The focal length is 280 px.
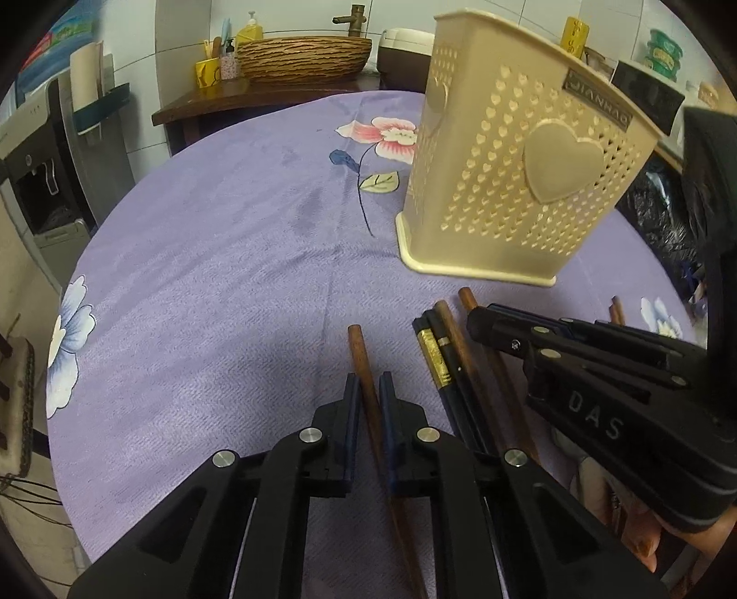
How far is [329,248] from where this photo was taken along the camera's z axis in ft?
0.583

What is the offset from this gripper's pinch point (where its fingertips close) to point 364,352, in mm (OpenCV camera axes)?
(-2, -14, 6)

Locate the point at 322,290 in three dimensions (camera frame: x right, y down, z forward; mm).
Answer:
(-27, -11, 159)

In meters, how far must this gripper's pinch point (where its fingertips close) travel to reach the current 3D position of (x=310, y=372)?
0.028

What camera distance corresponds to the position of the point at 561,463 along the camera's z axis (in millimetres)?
114

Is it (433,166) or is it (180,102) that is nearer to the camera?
(433,166)

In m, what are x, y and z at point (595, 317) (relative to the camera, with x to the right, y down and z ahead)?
(0.192, 0.007, 0.183)

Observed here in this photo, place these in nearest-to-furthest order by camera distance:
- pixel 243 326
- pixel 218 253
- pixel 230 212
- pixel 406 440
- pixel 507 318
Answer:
1. pixel 406 440
2. pixel 507 318
3. pixel 243 326
4. pixel 218 253
5. pixel 230 212

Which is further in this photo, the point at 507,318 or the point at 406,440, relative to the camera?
the point at 507,318

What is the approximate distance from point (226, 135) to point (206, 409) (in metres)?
0.334

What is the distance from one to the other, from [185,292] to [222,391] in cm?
6.9

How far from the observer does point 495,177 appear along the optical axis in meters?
0.120

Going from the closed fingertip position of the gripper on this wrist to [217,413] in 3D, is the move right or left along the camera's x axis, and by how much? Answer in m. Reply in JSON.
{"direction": "left", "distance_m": 0.070}

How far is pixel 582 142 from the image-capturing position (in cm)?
9.2

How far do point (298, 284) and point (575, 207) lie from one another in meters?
0.174

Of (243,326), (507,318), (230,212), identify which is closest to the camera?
(507,318)

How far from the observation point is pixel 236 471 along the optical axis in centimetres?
6.0

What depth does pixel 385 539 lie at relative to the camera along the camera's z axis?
90 millimetres

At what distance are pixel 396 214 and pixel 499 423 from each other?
0.164 metres

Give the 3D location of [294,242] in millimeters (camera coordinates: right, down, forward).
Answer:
(-49, -44, 177)

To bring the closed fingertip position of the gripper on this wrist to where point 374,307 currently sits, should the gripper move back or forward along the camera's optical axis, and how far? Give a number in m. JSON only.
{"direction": "forward", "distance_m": 0.027}

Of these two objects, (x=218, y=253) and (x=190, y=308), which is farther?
(x=218, y=253)

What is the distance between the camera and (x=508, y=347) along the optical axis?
11.6 cm

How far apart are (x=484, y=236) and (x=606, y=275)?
0.197 m

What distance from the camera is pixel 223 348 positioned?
13.0 centimetres

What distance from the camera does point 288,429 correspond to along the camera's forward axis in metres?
0.114

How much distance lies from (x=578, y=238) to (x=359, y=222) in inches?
6.28
